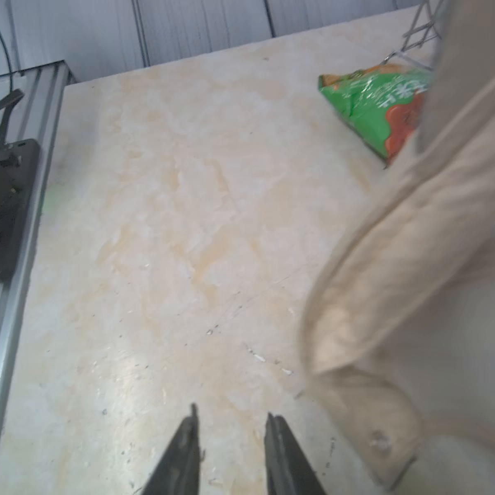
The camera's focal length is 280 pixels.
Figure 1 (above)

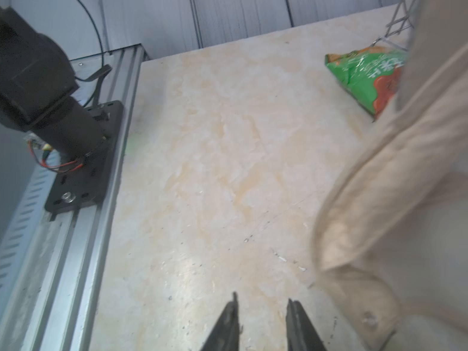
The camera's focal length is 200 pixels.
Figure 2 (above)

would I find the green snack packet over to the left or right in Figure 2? right
